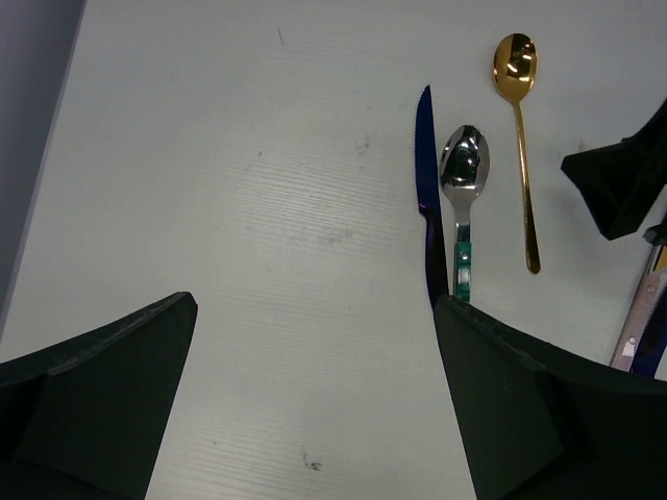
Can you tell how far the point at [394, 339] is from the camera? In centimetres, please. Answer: 33.7
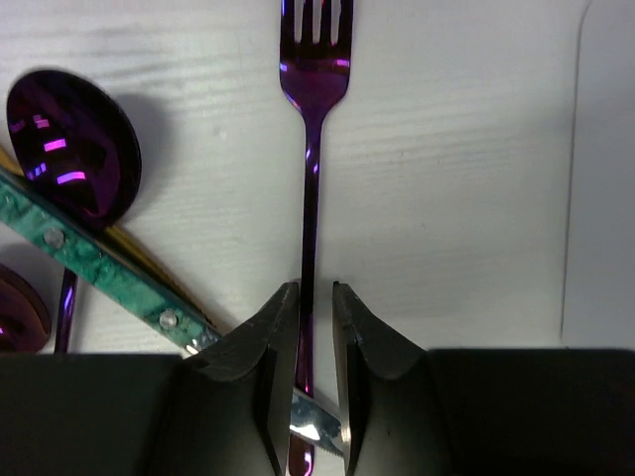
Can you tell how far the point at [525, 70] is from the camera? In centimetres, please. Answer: 13.3
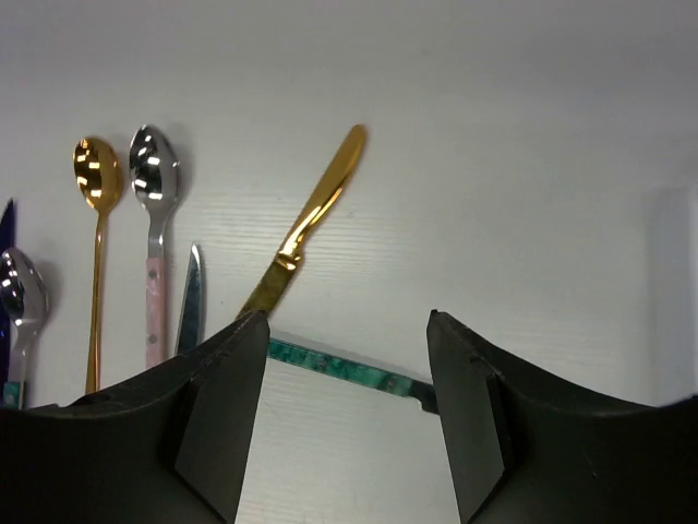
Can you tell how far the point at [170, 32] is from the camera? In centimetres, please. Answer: 35.8
